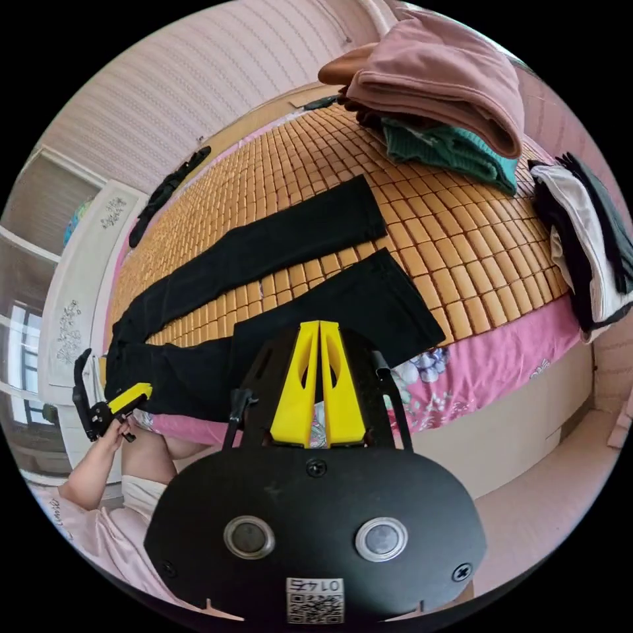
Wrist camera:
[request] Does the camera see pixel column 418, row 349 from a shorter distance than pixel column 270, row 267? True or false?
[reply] True
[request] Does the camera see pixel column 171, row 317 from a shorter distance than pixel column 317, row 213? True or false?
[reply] False
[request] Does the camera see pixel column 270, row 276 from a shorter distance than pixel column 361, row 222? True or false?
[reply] False
